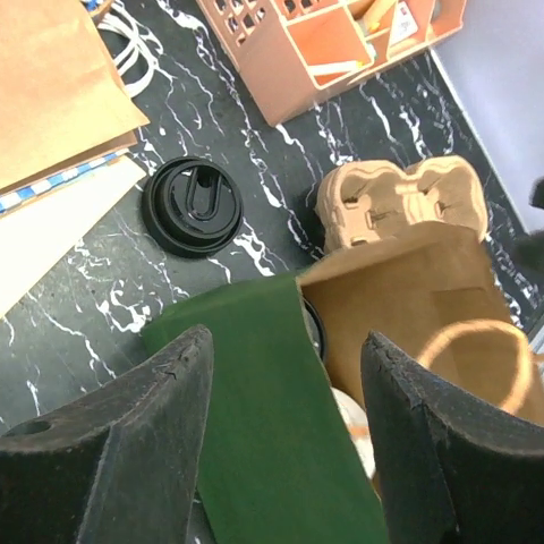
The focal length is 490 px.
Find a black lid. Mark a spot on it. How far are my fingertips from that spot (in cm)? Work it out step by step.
Where the fingertips would meet: at (284, 335), depth ≈ 14.9 cm
Black lid: at (193, 212), depth ≈ 41.6 cm
Ahead = object depth - fingertip depth = 41.6 - 14.9 = 26.7 cm
Right of the fingertips ≈ -8.2 cm
Down from the fingertips ≈ -7.2 cm
Total distance = √(ahead² + right² + down²) = √(26.7² + (-8.2)² + (-7.2)²) = 28.8 cm
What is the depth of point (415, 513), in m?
0.083
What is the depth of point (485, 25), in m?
0.637
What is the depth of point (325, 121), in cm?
54.7
